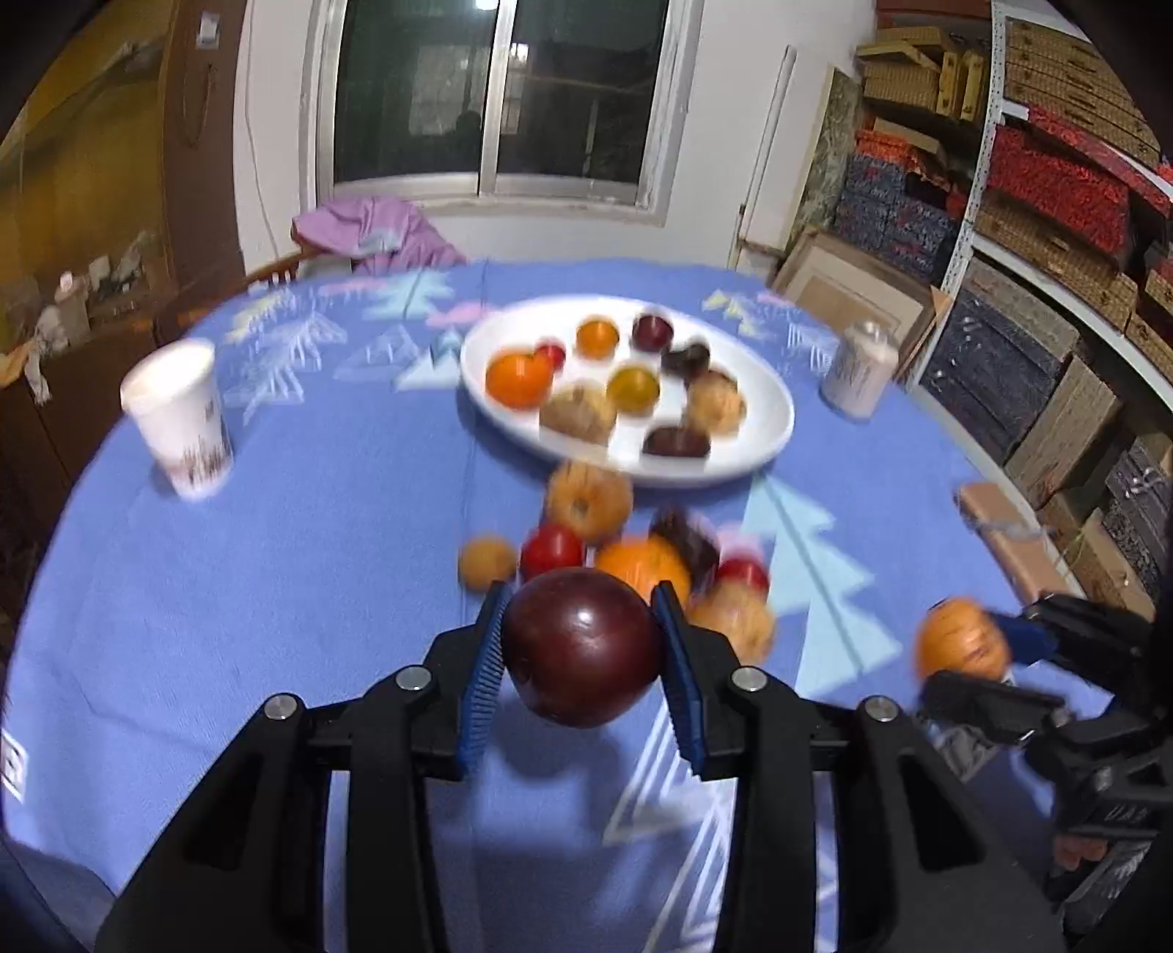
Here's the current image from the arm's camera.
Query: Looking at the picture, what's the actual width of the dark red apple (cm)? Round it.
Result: 4 cm.
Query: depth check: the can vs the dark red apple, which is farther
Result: The can.
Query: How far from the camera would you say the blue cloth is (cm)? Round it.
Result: 21 cm.
